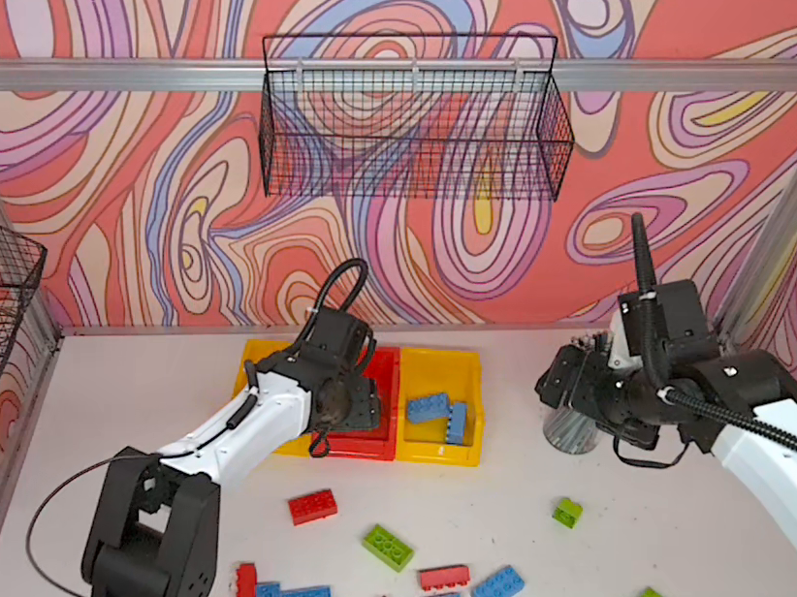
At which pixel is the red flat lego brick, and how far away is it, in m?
(437, 577), 0.925 m
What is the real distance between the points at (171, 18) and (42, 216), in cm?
38.6
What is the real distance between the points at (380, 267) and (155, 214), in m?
0.372
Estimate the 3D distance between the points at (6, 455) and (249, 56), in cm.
70.6
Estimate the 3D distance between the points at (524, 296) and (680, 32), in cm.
44.9
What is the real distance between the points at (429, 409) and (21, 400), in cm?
68.4
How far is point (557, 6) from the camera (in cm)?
90.4
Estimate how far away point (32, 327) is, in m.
1.233
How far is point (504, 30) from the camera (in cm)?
91.8
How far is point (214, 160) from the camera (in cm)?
105.1
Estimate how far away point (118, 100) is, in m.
0.979
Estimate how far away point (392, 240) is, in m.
1.167
